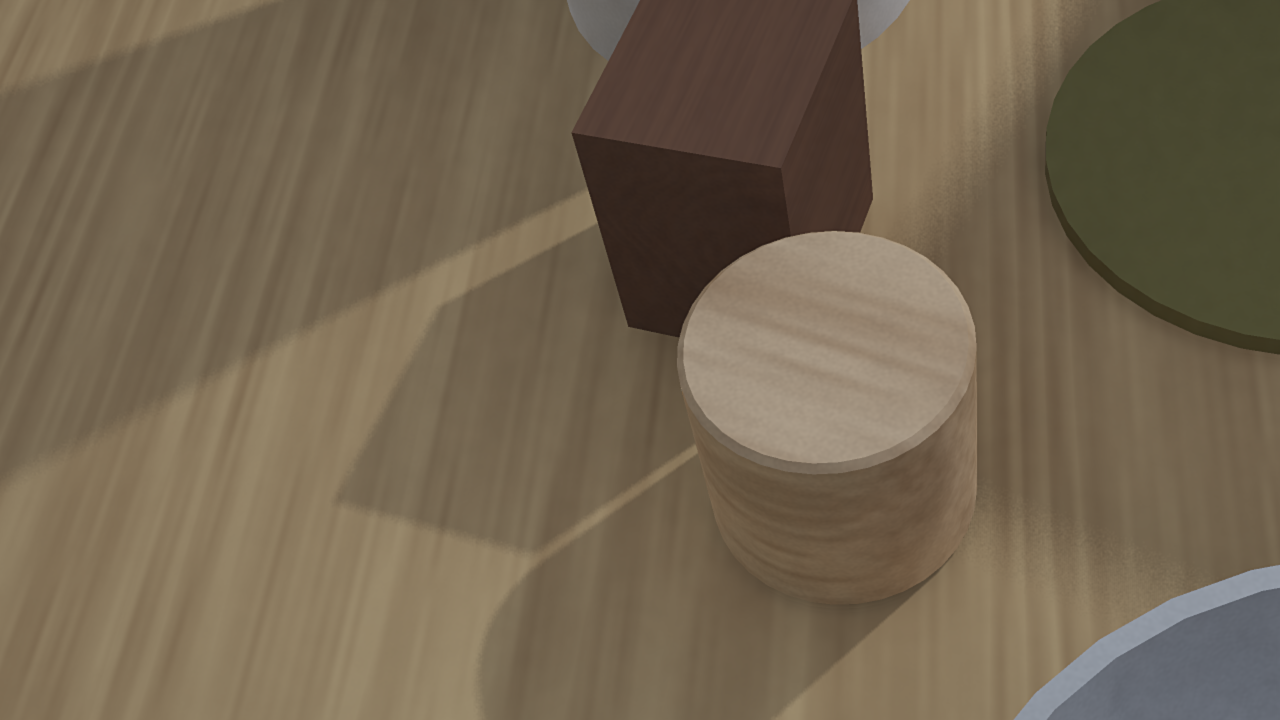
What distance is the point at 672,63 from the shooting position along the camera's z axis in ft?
0.84

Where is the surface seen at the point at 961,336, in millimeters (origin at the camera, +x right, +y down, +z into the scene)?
(45, -3, 228)

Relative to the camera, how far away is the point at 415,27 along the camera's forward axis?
348 millimetres

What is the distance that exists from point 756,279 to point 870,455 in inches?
1.39

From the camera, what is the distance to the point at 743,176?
0.799ft

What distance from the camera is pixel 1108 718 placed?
20.2cm

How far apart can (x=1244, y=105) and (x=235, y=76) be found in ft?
0.67

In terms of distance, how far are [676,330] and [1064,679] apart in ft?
0.36

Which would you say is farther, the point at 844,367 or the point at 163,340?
the point at 163,340

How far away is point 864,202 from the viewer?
0.960 feet

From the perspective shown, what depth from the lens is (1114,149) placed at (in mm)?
290

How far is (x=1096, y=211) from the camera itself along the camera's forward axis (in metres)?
0.28

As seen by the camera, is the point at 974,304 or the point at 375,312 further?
the point at 375,312

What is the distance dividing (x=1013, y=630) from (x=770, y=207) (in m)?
0.07

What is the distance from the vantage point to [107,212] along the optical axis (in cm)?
33.1

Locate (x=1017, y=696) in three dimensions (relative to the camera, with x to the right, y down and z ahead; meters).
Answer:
(0.056, 0.050, 0.239)

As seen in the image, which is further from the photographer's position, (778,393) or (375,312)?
(375,312)

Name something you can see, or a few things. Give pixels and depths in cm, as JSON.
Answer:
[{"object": "block", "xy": [722, 141], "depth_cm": 24.4}]
